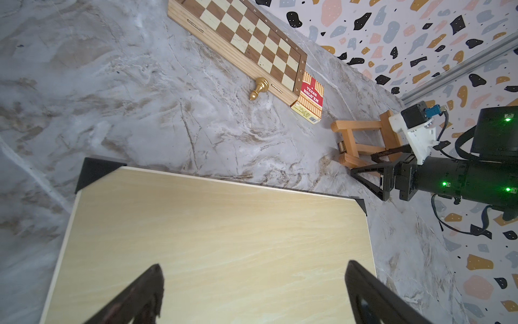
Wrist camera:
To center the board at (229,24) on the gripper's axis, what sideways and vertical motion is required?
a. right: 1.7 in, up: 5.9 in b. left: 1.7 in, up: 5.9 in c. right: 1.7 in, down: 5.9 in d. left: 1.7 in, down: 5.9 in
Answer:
b
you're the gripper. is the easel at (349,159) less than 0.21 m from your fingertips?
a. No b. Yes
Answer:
a
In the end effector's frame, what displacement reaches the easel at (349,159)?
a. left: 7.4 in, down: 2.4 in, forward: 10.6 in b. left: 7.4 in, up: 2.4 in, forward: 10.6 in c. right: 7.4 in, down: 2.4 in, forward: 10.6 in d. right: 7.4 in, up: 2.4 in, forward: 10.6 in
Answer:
c
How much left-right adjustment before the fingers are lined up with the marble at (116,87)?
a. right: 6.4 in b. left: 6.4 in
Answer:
b
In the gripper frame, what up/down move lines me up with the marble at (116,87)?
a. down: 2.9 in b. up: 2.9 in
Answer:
b
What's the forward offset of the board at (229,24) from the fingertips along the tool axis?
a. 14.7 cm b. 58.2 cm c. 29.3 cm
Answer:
c
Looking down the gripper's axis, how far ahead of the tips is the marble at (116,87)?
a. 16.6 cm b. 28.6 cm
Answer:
a
